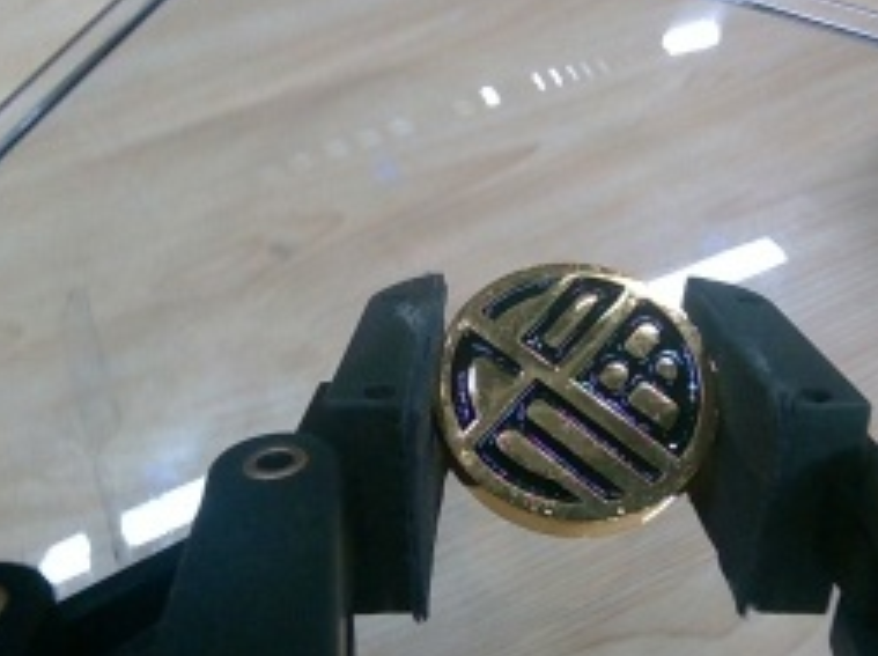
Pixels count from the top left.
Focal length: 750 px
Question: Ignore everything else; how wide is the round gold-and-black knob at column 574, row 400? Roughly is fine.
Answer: 32 mm.

